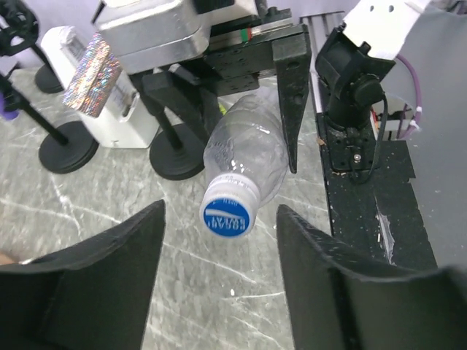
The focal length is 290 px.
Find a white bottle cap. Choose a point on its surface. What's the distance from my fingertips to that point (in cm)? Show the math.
Where the fingertips would meet: pixel (221, 210), depth ≈ 14.9 cm
White bottle cap: pixel (232, 196), depth ≈ 14.2 cm
Forward = object depth - fingertip depth = 14.2 - 14.9 = -0.7 cm
Right of the fingertips ≈ 0.6 cm
Down from the fingertips ≈ -0.8 cm
Distance = sqrt(forward^2 + right^2 + down^2) = sqrt((-0.7)^2 + 0.6^2 + (-0.8)^2) = 1.2 cm
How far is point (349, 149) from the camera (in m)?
0.432
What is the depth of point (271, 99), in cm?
23.2
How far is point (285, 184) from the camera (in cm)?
43.1
